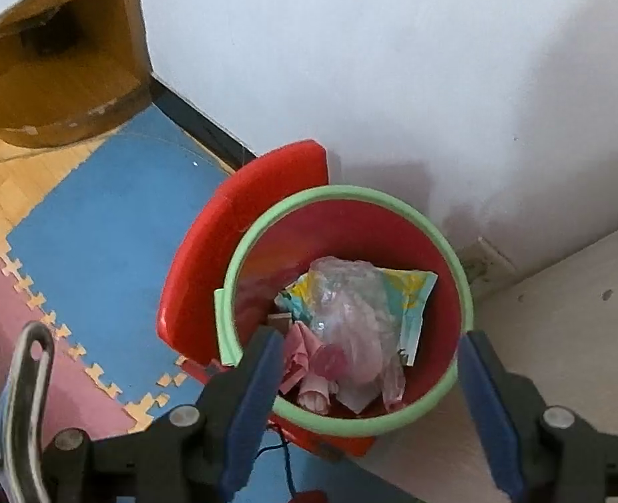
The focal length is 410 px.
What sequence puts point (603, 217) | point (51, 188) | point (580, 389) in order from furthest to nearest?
point (51, 188), point (603, 217), point (580, 389)

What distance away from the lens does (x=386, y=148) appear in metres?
0.569

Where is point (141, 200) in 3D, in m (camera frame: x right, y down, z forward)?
(-0.396, -0.113, 0.896)

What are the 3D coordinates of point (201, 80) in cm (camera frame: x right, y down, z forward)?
(-22.5, -33.8, 75.5)

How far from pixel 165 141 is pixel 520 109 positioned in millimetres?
832

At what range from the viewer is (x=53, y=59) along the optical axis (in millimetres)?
862

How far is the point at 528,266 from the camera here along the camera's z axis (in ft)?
1.812

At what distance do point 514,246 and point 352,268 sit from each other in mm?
268

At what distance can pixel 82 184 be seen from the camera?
88.5 cm

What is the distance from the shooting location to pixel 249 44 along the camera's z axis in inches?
22.79

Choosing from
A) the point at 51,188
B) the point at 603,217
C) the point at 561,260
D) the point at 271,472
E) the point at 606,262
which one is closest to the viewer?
the point at 606,262

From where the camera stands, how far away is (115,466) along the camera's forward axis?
69mm

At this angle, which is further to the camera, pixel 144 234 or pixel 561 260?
pixel 144 234

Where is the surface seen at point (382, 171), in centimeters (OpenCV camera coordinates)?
(11.3, -12.4, 61.6)

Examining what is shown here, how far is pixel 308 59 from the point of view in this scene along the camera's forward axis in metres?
0.528

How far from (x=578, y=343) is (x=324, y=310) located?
289 millimetres

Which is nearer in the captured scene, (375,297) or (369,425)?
(369,425)

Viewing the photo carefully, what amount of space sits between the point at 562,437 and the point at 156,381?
2.734ft

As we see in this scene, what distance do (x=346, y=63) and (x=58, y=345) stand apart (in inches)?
31.32

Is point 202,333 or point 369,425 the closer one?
point 369,425

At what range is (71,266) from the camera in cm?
82.0

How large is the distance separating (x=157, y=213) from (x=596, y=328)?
33.99 inches

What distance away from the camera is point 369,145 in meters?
0.591
